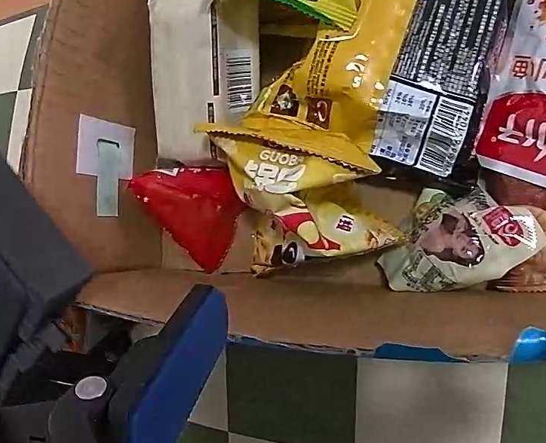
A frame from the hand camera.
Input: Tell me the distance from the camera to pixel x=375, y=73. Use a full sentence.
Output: Measured from the camera, pixel x=375, y=73 is 19.6 centimeters away.
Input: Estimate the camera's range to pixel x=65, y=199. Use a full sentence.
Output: In this image, the depth of pixel x=65, y=199 is roughly 21.3 centimeters.
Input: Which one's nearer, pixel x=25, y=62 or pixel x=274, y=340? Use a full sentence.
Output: Between pixel x=25, y=62 and pixel x=274, y=340, the one closer to the camera is pixel x=274, y=340.
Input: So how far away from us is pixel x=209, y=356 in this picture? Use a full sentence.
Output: From where the picture was taken, pixel x=209, y=356 is about 11.0 centimeters away.
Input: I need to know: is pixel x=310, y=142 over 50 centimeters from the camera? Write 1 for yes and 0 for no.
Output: 0
